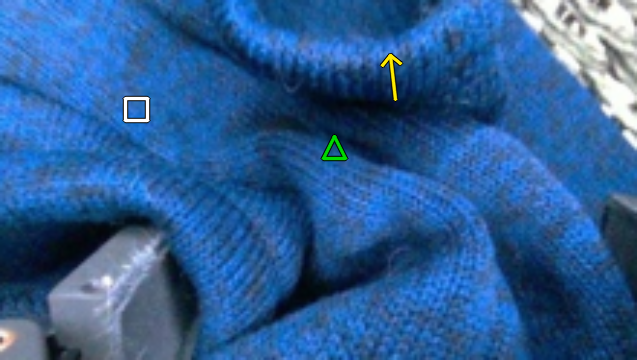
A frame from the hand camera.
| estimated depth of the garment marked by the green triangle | 8.7 centimeters |
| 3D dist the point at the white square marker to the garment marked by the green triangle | 3.9 centimeters |
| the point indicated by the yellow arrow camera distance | 7.9 centimeters |
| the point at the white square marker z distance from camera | 9.5 centimeters |
